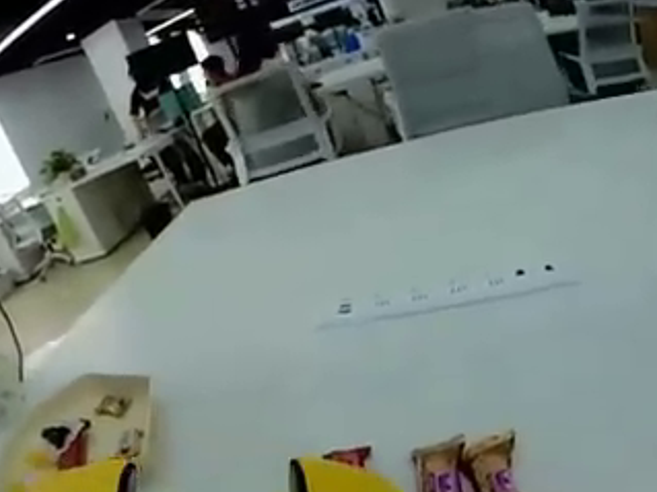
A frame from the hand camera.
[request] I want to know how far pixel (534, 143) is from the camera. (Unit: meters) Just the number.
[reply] 0.734
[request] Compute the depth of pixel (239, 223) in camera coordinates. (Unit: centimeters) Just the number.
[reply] 84.4
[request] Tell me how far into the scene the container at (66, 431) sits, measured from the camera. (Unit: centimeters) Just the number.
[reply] 36.1
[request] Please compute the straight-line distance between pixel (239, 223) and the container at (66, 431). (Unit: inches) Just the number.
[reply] 21.5
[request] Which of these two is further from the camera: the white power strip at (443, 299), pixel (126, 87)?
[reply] pixel (126, 87)
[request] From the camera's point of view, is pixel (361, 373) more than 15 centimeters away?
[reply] yes
